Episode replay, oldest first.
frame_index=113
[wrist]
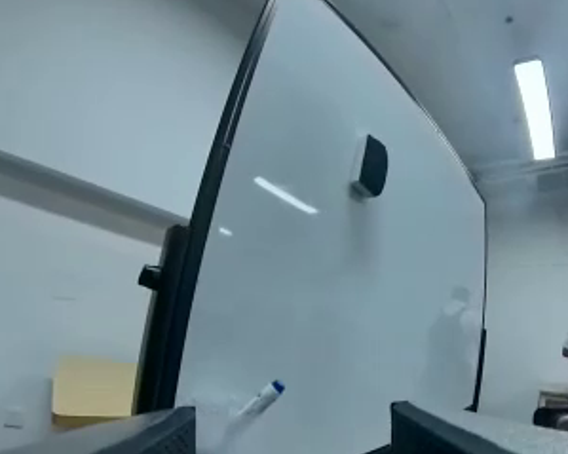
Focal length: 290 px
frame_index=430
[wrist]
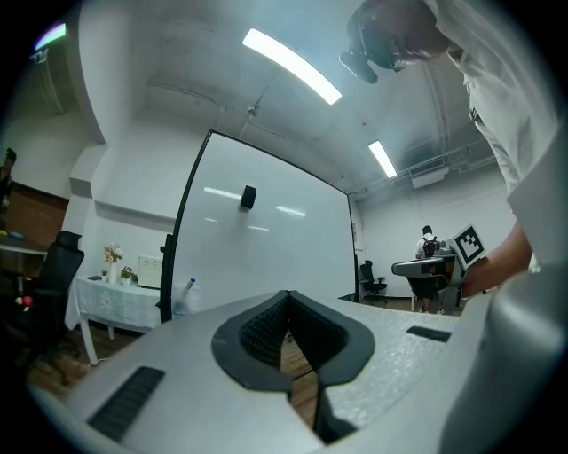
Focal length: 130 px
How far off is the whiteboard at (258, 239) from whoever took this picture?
In camera coordinates, the whiteboard at (258, 239) has a depth of 630 mm.
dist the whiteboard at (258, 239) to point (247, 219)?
Taking depth into account, the whiteboard at (258, 239) and point (247, 219) are 108 mm apart.
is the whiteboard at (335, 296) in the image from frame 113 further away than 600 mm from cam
No.
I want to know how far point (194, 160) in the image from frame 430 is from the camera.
By my estimate, point (194, 160) in the image from frame 430 is 1592 mm from the camera.
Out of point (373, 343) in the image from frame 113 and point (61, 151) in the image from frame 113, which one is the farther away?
Of point (373, 343) in the image from frame 113 and point (61, 151) in the image from frame 113, the one sitting further away is point (61, 151) in the image from frame 113.
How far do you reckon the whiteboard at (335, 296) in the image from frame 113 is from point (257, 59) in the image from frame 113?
Straight-line distance, the whiteboard at (335, 296) in the image from frame 113 to point (257, 59) in the image from frame 113: 372 mm.
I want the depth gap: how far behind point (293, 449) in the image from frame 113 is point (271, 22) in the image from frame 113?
From the camera, point (271, 22) in the image from frame 113 is more distant than point (293, 449) in the image from frame 113 by 90 mm.
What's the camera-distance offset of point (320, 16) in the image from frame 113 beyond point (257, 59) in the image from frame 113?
Along the depth axis, point (320, 16) in the image from frame 113 lies beyond point (257, 59) in the image from frame 113 by 127 mm.
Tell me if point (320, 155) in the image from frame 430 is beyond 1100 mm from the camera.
Yes.
